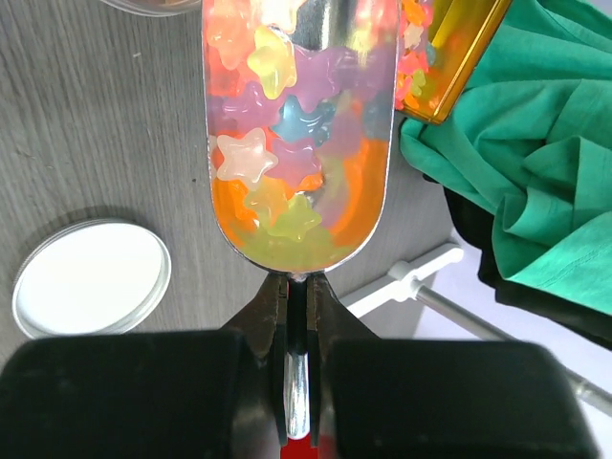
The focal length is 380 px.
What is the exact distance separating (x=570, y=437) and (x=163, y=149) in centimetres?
22.5

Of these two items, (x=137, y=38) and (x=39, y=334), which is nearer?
(x=137, y=38)

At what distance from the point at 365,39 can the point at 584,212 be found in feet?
0.812

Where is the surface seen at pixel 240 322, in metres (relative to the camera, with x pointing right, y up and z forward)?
(-0.015, -0.021, 0.084)

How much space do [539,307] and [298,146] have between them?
0.923 ft

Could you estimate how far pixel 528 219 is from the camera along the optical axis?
265 millimetres

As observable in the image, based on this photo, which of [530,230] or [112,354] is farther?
[530,230]

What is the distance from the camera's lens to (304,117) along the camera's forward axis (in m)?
0.097

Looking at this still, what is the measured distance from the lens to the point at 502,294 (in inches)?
12.09

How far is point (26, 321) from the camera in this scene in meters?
0.204

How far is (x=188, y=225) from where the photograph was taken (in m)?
0.255

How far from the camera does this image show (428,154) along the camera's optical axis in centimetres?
36.7

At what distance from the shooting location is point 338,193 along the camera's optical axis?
0.107 meters

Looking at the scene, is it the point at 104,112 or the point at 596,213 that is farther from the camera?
the point at 596,213

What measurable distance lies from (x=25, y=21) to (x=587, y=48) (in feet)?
1.357

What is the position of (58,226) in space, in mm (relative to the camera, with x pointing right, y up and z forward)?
(-131, 2, 196)

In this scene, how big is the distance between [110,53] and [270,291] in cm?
15.0

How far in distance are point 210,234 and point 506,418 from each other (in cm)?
25.9

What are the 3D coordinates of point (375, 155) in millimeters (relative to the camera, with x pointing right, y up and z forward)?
(19, 21, 105)

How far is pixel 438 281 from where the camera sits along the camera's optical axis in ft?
2.422

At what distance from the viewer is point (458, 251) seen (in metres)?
0.664

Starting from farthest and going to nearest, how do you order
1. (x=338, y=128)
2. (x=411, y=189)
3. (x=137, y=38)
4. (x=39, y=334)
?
(x=411, y=189), (x=39, y=334), (x=137, y=38), (x=338, y=128)

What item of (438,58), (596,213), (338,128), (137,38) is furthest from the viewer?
(438,58)
